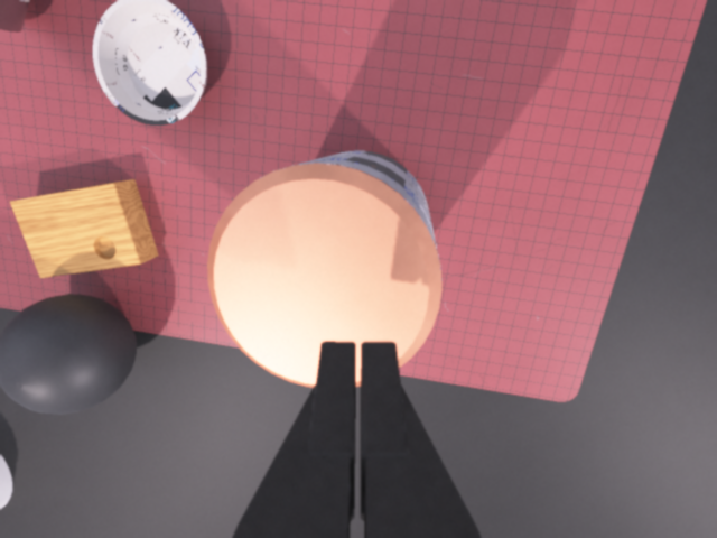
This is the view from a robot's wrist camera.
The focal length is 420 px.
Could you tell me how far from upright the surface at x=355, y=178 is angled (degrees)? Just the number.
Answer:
45
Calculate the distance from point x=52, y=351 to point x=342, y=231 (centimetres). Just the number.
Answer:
18.0
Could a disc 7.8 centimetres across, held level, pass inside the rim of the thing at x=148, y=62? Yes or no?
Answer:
No.
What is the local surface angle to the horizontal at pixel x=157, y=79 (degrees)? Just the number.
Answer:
0
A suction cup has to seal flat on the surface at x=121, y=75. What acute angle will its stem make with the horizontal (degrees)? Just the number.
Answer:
25
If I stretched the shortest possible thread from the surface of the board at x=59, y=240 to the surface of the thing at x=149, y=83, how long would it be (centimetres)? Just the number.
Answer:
3.5
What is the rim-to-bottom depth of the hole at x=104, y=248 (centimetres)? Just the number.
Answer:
0.4
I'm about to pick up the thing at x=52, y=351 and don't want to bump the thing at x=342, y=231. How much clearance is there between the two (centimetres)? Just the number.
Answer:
10.8
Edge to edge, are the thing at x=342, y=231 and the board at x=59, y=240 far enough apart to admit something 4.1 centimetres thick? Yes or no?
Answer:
Yes.
